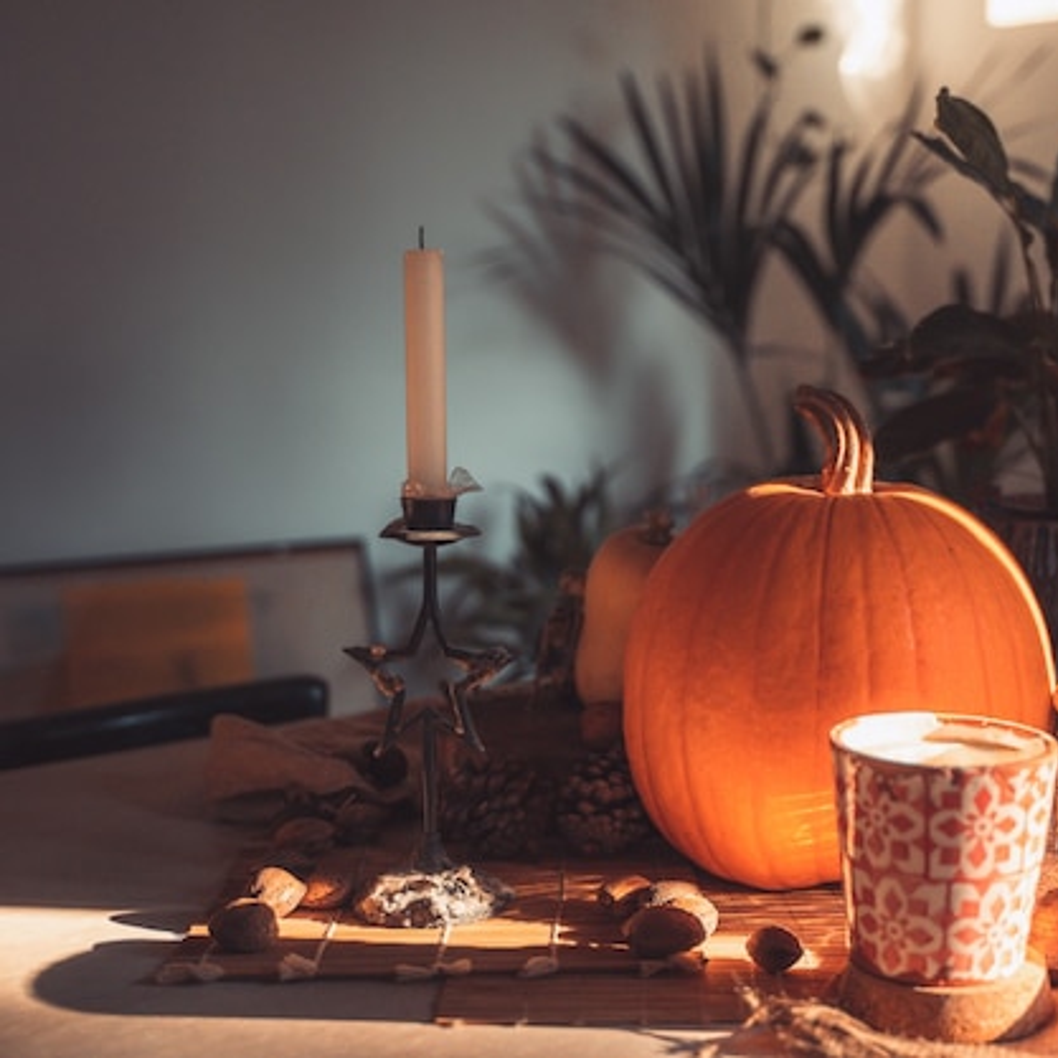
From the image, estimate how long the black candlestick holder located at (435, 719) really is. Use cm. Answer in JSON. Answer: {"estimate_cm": 19.6}
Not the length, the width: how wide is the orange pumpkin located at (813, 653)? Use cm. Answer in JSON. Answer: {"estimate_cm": 19.9}
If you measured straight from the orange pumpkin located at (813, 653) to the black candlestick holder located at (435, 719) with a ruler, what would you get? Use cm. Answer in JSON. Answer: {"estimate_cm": 18.2}
